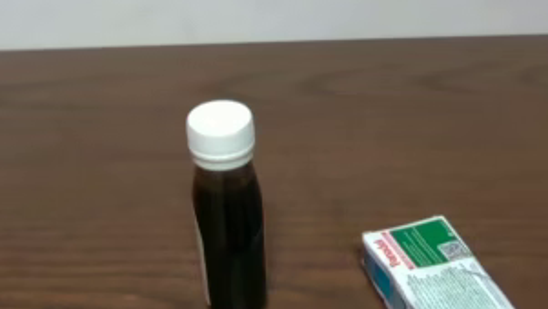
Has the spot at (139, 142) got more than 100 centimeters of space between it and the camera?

No.

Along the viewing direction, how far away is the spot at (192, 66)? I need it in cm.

About 57.4 centimeters.

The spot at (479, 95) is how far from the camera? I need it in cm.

About 50.4 centimeters.

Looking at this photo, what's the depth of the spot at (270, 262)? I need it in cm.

About 35.0 centimeters.

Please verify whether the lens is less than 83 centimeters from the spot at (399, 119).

Yes.

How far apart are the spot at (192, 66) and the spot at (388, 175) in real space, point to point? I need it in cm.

About 24.6 centimeters.

